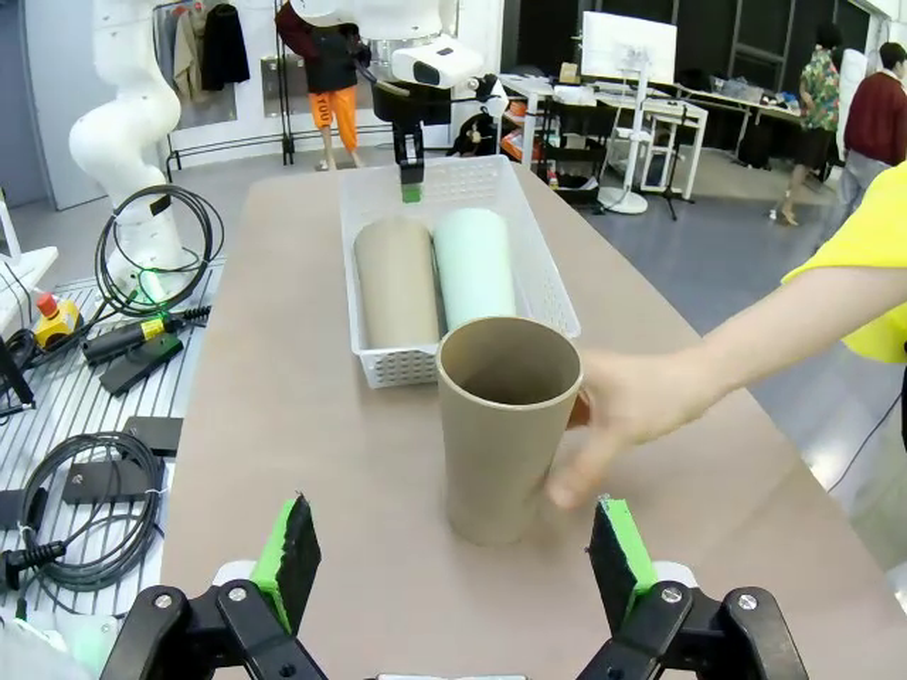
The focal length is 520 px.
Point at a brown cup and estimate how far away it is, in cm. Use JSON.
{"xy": [508, 371], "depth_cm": 35.4}
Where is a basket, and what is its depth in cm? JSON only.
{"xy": [458, 183], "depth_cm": 62.4}
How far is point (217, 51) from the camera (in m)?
3.03
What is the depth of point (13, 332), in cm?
75.5
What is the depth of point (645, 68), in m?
2.61
